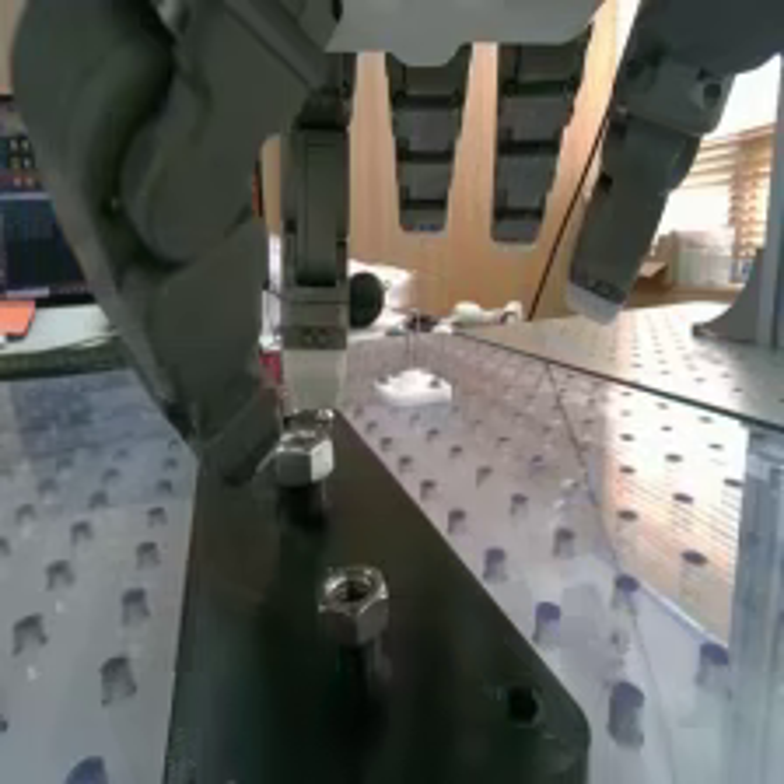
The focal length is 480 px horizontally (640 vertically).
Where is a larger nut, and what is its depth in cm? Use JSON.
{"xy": [355, 600], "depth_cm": 9.3}
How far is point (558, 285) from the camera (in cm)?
318.7
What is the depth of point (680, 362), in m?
0.35
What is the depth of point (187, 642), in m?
0.10
